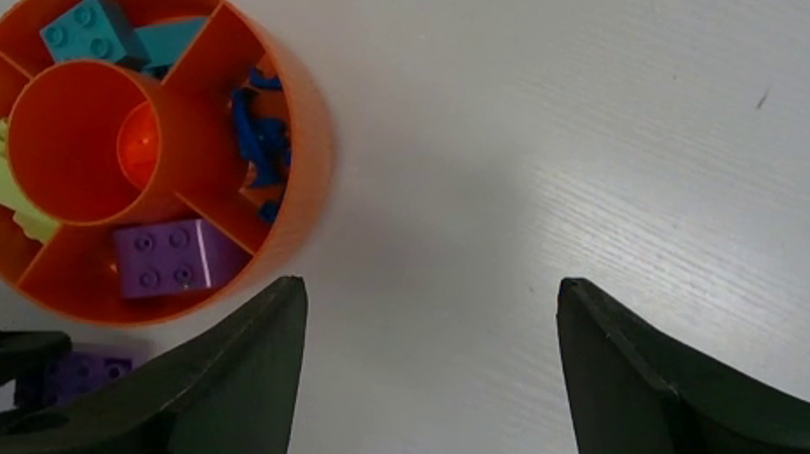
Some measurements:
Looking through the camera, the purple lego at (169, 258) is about 0.307 meters away.
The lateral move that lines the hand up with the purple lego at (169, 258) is 0.119 meters left.
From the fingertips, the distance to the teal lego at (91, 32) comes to 0.228 meters.
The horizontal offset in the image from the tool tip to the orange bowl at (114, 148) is 0.149 meters left.
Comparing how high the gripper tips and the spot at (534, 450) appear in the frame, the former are higher.
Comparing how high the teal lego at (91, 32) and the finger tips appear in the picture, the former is higher.
